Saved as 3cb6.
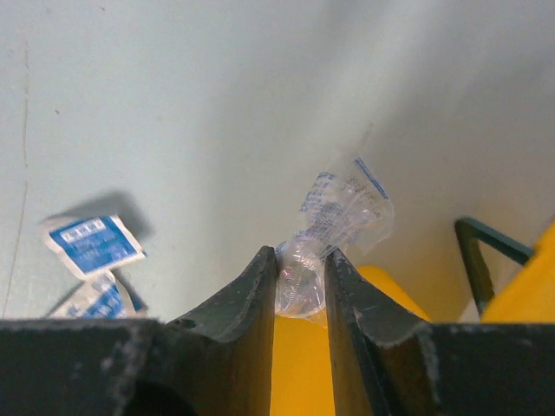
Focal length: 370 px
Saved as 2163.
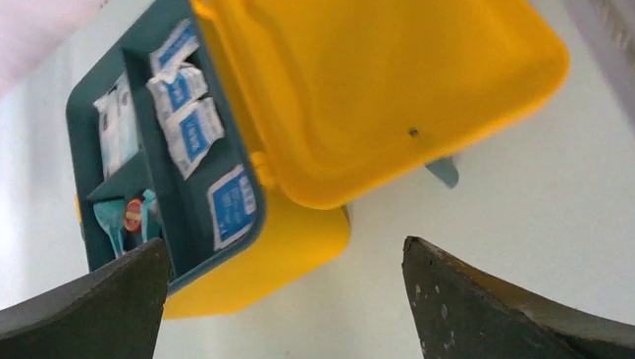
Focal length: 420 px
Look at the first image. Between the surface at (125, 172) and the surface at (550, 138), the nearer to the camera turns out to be the surface at (125, 172).
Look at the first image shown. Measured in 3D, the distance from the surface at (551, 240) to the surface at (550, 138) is 12.3 cm.
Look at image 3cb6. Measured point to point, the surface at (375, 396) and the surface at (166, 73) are 20.7 cm apart.
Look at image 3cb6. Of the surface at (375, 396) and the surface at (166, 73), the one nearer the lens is the surface at (375, 396).
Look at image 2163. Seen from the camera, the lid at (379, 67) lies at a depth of 26.0 cm.
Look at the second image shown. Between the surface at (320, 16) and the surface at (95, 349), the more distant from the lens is the surface at (320, 16).
